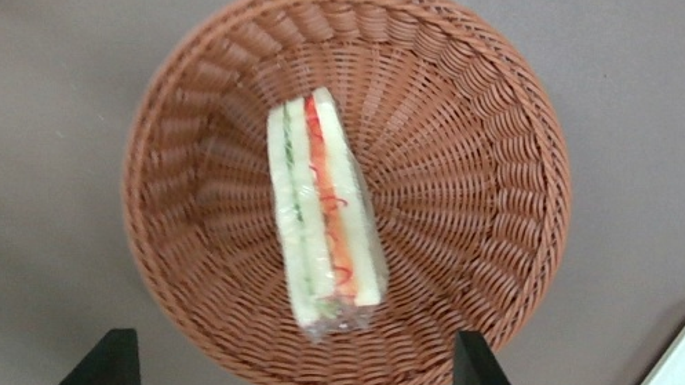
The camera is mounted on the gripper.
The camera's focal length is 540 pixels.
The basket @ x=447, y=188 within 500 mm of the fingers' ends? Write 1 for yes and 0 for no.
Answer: 1
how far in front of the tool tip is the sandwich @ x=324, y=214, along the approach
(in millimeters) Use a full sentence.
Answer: In the gripper's forward direction, the gap from the tips to the sandwich @ x=324, y=214 measures 144 mm.
